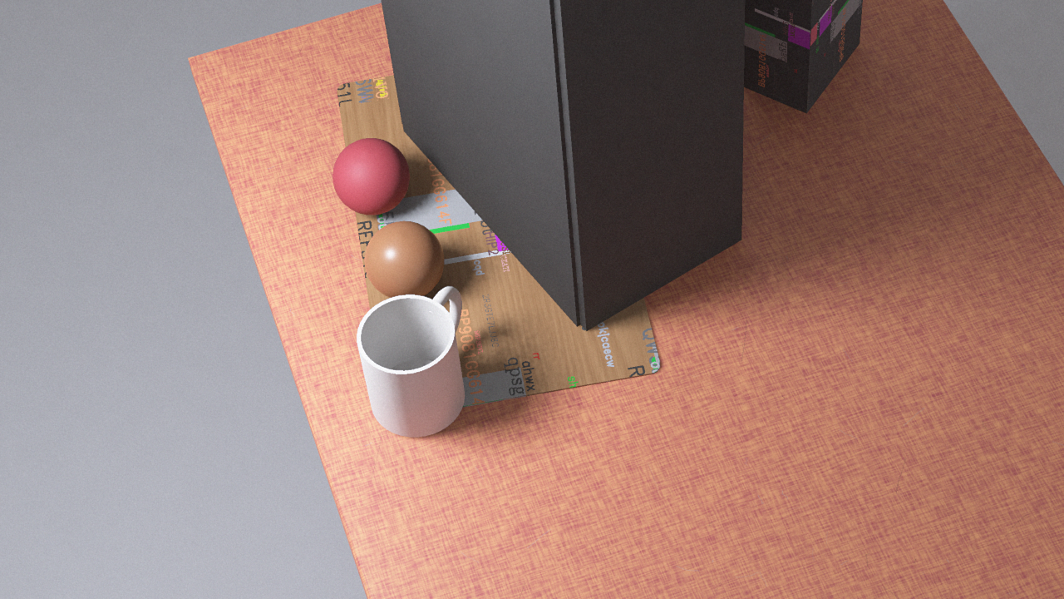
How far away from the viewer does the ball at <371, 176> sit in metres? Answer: 1.87
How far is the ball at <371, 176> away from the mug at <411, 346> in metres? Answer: 0.16
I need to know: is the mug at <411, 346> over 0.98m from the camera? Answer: Yes.
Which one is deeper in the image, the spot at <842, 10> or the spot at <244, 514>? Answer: spot at <244, 514>
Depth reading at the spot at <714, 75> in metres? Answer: 1.69
